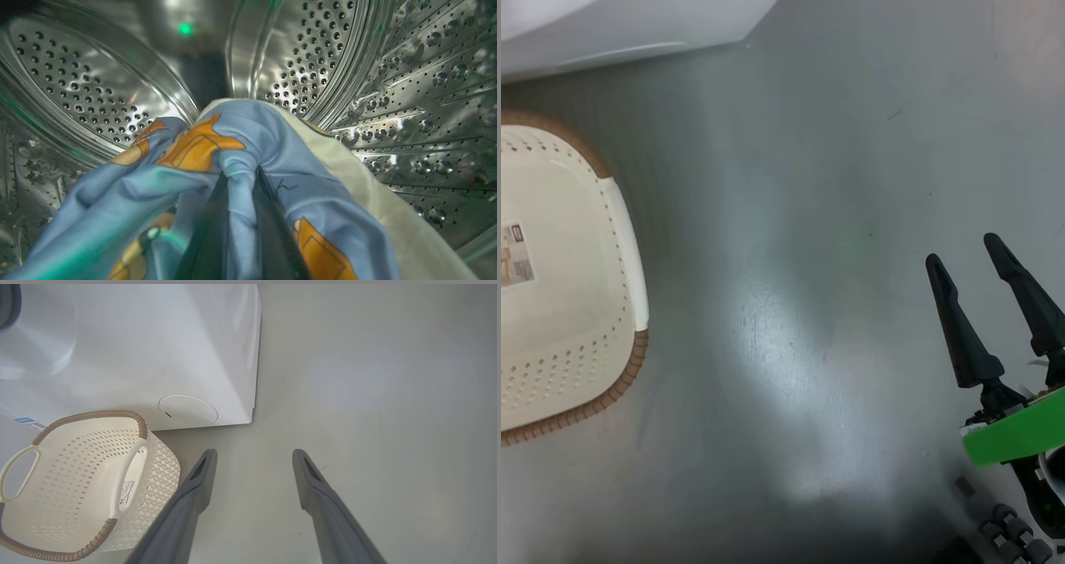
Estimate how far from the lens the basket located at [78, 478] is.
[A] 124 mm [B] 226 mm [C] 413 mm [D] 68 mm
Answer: C
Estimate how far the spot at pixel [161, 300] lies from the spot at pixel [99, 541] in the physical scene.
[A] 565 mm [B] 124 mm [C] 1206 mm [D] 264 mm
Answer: D
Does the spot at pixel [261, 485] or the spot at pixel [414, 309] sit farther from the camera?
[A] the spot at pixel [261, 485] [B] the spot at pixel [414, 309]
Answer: B
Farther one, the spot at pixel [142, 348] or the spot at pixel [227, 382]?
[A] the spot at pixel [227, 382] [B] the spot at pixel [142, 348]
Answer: A
